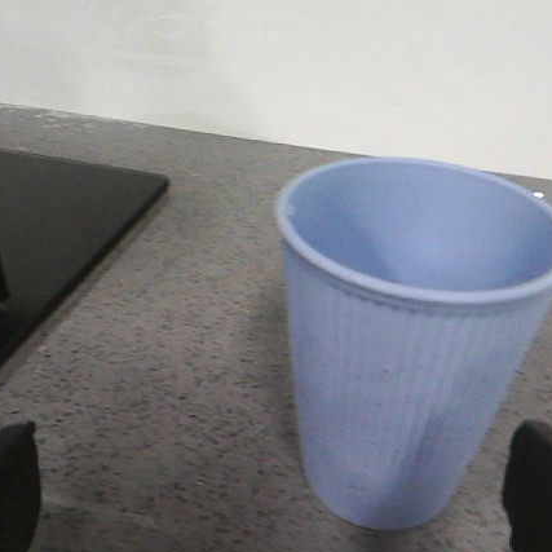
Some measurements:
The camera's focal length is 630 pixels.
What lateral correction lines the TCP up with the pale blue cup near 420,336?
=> Right: 3.3 cm
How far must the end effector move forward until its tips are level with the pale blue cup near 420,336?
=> ~4.0 cm
